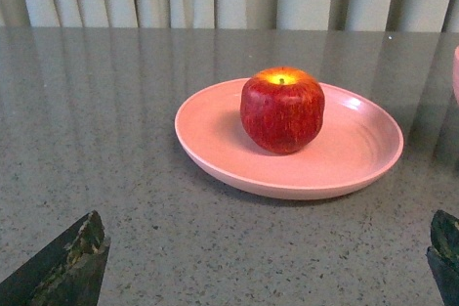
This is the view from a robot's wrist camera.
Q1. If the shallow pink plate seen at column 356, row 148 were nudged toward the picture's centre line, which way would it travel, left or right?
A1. Left.

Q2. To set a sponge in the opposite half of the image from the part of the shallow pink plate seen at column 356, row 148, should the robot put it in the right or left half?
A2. Left.

